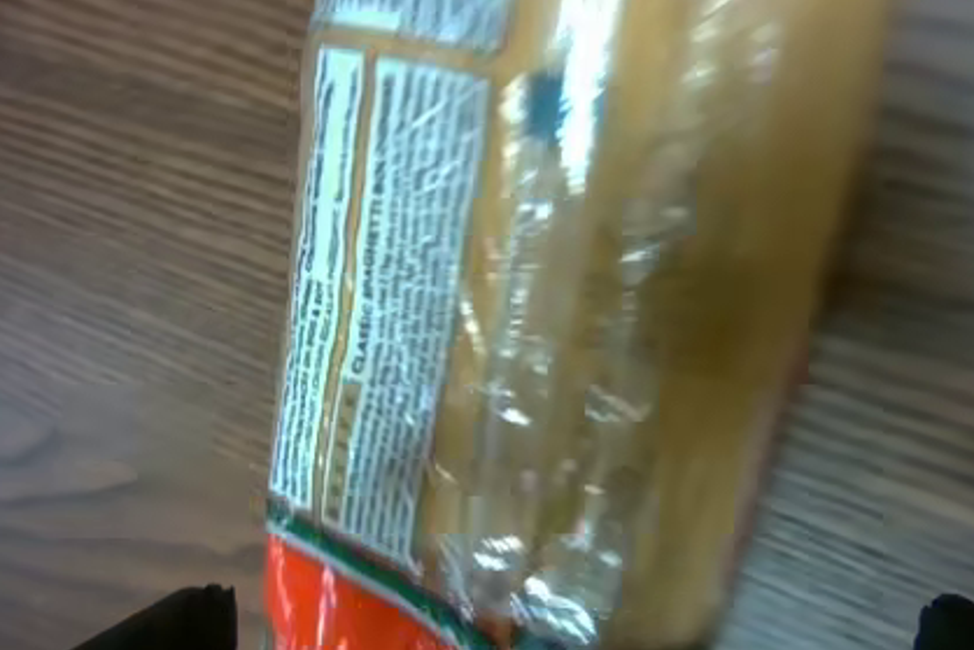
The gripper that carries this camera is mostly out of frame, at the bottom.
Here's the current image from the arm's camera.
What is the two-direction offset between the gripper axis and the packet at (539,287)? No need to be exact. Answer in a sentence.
Move the gripper 5 mm left and 37 mm up.
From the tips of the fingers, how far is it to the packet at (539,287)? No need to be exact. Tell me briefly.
Around 44 mm, I'd say.
